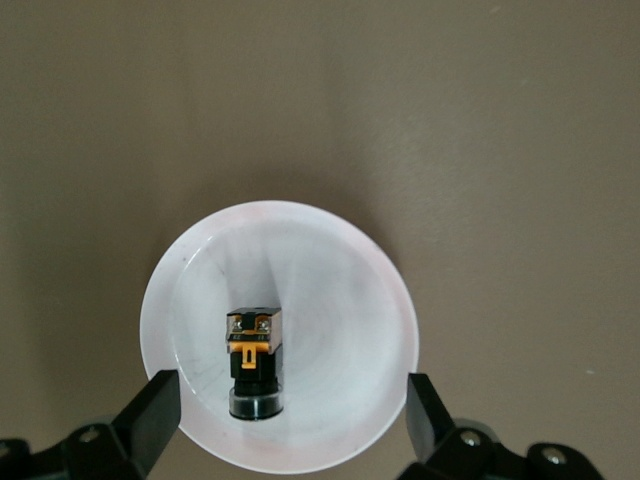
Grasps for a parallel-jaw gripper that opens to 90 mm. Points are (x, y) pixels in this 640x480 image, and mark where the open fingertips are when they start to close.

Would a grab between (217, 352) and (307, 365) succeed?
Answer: Yes

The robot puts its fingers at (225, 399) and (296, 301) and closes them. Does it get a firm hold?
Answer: Yes

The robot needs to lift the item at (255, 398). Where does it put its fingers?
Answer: [[225, 350], [298, 350]]

